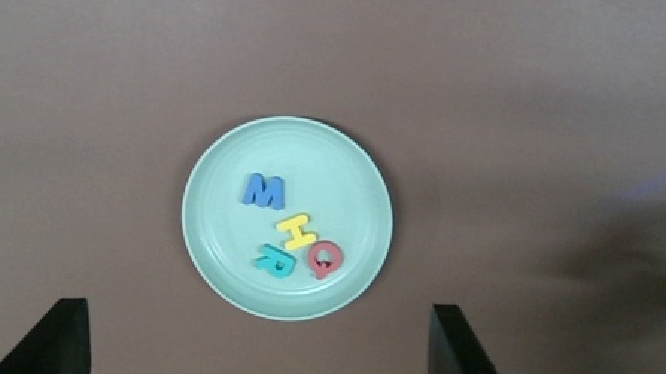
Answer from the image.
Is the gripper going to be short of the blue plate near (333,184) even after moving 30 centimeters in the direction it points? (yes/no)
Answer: yes
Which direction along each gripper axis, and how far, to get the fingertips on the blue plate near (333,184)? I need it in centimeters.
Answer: Go 4.5 centimeters to the right, 3.9 centimeters down and 39.2 centimeters forward.
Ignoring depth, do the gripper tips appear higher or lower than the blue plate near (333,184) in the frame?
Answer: In the frame, the gripper tips appear lower than the blue plate near (333,184).
